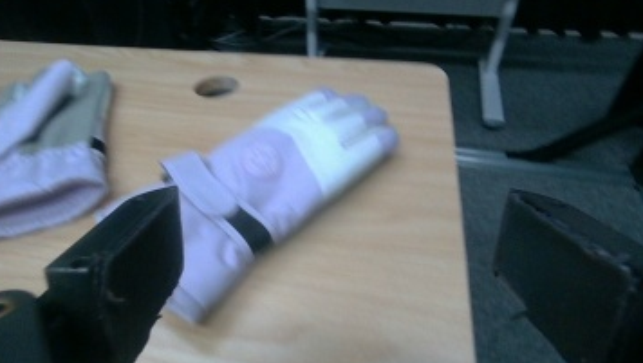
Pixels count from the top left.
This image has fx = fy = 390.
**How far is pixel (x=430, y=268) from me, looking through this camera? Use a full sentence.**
Looking through the camera, pixel (x=430, y=268) is about 257 mm away.

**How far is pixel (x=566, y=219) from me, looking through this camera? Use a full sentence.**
Looking through the camera, pixel (x=566, y=219) is about 79 mm away.

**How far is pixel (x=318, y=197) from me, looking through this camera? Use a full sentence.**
Looking through the camera, pixel (x=318, y=197) is about 272 mm away.

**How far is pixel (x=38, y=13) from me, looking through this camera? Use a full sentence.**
Looking through the camera, pixel (x=38, y=13) is about 1373 mm away.

